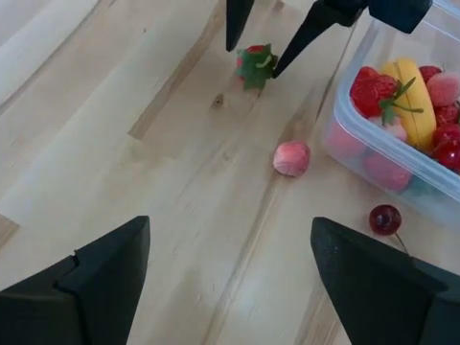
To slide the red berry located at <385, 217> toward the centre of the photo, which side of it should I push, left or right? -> Right
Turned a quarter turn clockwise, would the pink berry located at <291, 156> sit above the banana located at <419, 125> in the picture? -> Yes
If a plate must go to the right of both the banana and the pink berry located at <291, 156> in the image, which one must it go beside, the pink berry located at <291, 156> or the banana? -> The banana
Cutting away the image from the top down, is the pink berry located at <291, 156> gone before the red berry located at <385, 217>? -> Yes
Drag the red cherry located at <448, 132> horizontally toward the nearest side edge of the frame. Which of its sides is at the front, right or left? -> Right
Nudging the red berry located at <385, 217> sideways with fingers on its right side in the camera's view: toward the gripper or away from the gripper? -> Toward the gripper
